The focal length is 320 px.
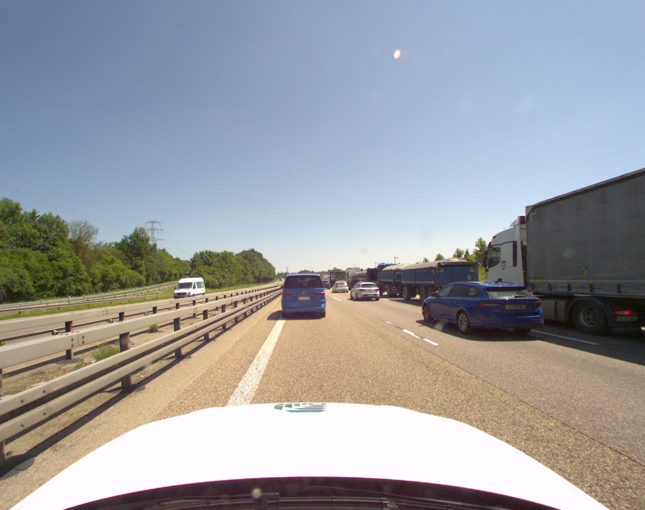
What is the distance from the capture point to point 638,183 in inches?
322

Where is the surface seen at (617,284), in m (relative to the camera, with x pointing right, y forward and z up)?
(7.13, 8.54, -0.75)

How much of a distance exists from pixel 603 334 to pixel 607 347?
6.87ft

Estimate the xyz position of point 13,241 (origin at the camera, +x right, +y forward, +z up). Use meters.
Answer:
(-45.21, 43.79, 1.98)

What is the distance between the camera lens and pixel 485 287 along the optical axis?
8.83 metres

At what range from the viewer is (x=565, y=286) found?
399 inches

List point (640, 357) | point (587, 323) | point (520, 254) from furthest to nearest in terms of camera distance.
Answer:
point (520, 254) > point (587, 323) > point (640, 357)

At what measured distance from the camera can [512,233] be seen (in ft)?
42.1

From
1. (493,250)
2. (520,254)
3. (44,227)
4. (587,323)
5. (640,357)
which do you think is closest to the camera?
(640,357)

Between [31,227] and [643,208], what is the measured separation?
6651 cm

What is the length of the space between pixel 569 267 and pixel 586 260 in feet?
1.98

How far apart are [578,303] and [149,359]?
1095 cm

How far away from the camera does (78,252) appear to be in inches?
2323

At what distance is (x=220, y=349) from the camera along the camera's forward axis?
7.16 metres

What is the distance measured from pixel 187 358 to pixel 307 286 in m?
7.17

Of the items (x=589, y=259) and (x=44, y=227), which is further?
(x=44, y=227)

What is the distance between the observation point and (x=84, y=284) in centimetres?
5279

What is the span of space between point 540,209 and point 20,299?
25.0m

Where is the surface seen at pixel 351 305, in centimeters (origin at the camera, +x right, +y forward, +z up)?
(172, 2039, -316)

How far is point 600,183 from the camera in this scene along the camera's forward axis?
917 cm

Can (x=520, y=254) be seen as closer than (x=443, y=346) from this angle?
No

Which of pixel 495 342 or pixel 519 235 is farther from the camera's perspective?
pixel 519 235

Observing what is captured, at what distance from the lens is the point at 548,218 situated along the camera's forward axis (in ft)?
35.5
